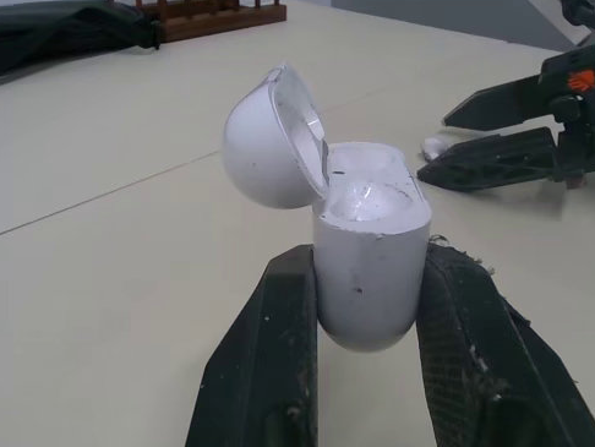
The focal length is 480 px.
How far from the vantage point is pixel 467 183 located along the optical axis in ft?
0.832

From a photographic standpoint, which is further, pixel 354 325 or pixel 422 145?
pixel 422 145

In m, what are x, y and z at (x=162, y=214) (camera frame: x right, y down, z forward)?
(-0.068, -0.004, 0.246)

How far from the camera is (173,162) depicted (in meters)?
0.294

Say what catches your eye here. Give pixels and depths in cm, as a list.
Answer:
- earbud case [366, 249]: 7.6 cm

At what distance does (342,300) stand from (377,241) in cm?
1.3

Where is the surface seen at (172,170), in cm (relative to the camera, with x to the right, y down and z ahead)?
(-7.3, -3.1, 28.5)

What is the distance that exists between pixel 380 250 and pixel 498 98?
24.9 centimetres

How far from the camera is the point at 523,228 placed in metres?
0.226

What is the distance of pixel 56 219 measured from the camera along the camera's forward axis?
0.797 ft

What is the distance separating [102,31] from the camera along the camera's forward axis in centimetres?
47.8

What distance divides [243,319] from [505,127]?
0.966 feet

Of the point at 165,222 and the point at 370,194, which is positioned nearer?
the point at 370,194

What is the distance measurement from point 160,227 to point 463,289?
18.8 centimetres

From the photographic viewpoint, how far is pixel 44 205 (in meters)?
0.254

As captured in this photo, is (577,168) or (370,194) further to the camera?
(577,168)

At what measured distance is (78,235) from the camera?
231mm

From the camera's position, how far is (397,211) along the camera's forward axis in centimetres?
7.9
